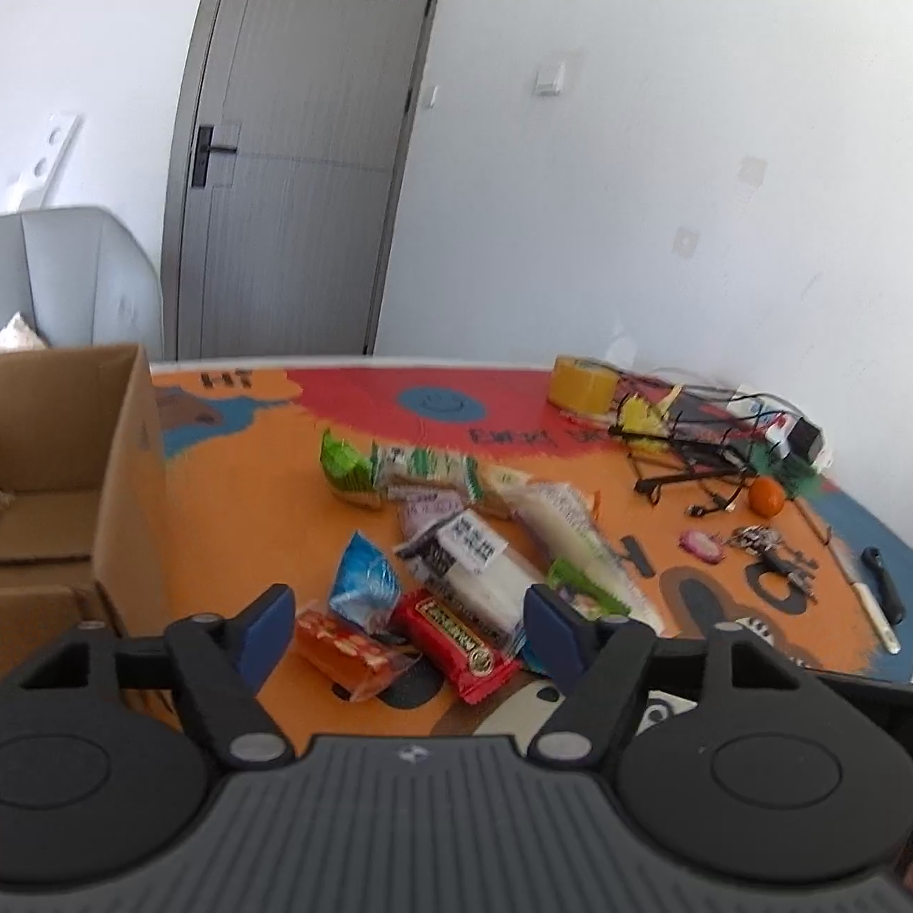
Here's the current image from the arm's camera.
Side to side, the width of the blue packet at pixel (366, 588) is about 33 mm.
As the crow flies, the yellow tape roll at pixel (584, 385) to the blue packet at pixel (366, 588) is 430 mm.
